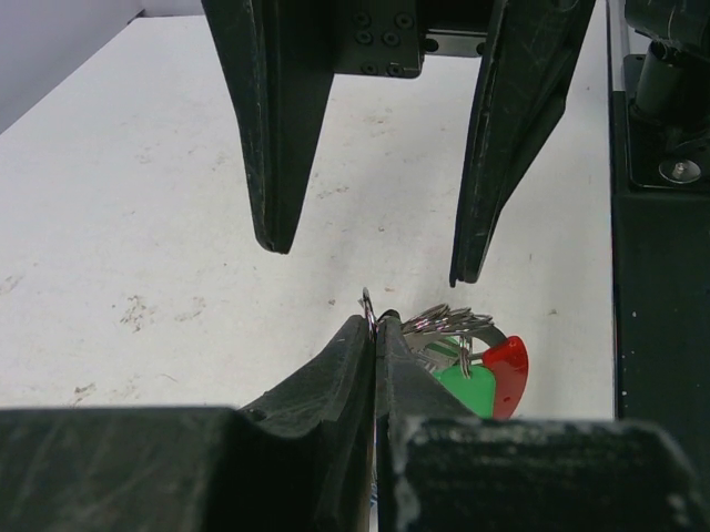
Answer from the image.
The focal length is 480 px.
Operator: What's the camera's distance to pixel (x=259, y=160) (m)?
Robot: 0.141 meters from the camera.
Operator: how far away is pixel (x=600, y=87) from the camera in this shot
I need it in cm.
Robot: Depth: 46.0 centimeters.
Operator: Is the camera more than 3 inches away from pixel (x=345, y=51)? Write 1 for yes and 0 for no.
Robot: 1
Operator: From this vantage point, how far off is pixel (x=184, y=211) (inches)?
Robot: Estimated at 18.1 inches.
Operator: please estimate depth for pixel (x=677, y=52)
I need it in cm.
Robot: 34.4 centimeters or so.
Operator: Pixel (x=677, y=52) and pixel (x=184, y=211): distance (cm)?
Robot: It comes to 43.3 centimeters.
